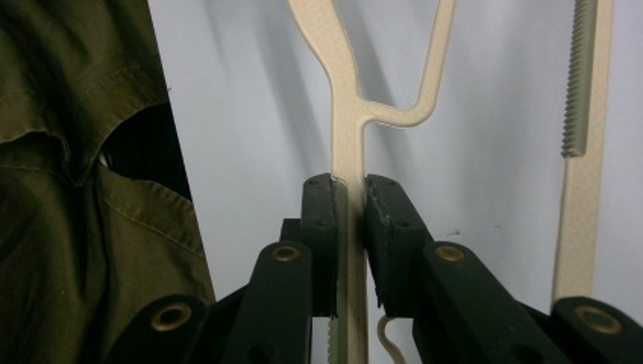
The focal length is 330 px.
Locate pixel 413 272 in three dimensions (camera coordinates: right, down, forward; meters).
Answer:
(0.020, 0.020, 0.073)

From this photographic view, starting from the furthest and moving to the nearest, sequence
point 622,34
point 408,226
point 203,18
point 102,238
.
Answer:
point 102,238, point 203,18, point 622,34, point 408,226

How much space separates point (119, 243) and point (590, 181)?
251 mm

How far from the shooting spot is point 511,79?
153 mm

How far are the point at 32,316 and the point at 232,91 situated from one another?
0.194 metres

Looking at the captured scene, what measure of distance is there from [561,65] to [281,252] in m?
0.159

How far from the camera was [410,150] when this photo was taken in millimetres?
157

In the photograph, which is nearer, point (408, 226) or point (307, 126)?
point (408, 226)

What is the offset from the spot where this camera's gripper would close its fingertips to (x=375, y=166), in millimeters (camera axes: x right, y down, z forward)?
(17, -14, 47)

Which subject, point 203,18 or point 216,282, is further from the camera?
point 203,18

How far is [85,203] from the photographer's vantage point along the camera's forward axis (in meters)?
0.226

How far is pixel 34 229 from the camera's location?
212 millimetres

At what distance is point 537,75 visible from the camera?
0.497 feet

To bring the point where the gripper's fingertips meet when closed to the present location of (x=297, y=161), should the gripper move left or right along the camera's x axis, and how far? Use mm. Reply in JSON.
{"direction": "left", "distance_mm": 20}

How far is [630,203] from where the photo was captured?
0.137 meters

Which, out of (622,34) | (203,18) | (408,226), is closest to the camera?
(408,226)

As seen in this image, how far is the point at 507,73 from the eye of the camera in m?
0.154

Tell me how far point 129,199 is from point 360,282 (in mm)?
197

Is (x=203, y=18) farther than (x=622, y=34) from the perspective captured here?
Yes

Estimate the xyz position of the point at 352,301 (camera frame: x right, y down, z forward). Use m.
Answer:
(0.008, 0.032, 0.087)

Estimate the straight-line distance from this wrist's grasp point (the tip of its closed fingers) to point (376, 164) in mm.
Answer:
52

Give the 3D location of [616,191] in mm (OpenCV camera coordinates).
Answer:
(126, 4, 139)

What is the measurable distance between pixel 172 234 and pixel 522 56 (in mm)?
236

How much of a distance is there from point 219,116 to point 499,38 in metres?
0.146

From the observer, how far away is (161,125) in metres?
0.250

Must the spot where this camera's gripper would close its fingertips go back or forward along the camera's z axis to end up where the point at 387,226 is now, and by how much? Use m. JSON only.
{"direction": "back", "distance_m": 0.039}

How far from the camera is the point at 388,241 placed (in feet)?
0.236
